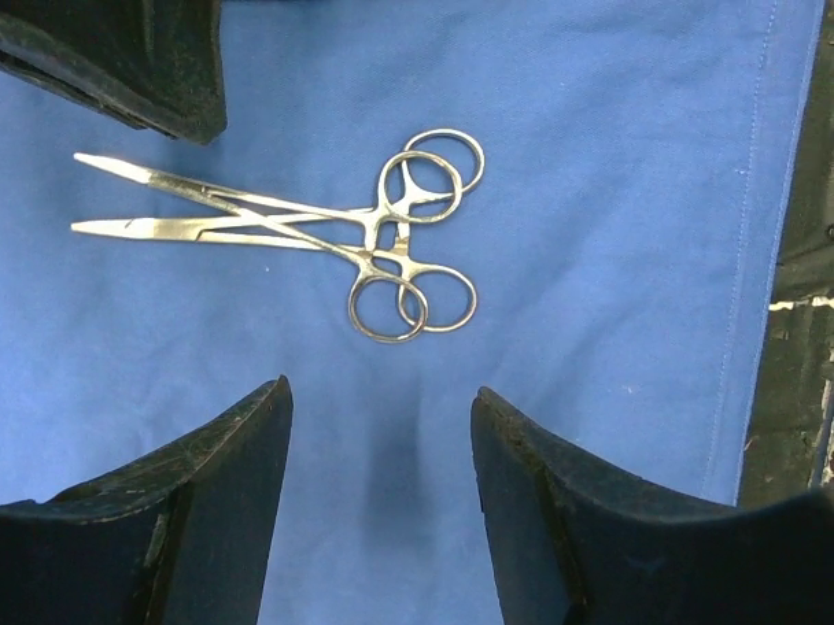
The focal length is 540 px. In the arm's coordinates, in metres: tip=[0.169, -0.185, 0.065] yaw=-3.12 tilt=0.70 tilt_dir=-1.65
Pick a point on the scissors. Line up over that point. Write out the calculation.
Scissors: at (185, 229)
Where the gripper would land: (369, 363)
Offset right in the image ≈ -0.062 m
Offset up in the image ≈ 0.047 m
Image right, in the arm's axes = (cos(yaw), sin(yaw)) = (cos(-3.12), sin(-3.12)) = (-1.000, -0.022)
Image up, in the arm's axes = (-sin(yaw), cos(yaw)) = (0.022, -1.000)
Move = offset right × image right + offset up × image up = -0.062 × (-1.000, -0.022) + 0.047 × (0.022, -1.000) = (0.063, -0.046) m
New position = tip + move = (0.169, -0.185) + (0.063, -0.046) = (0.232, -0.231) m
Distance to move = √(0.063² + (-0.046)²) = 0.078 m
Lined up before moving (within 0.02 m)? 0.078 ≥ 0.02, so no
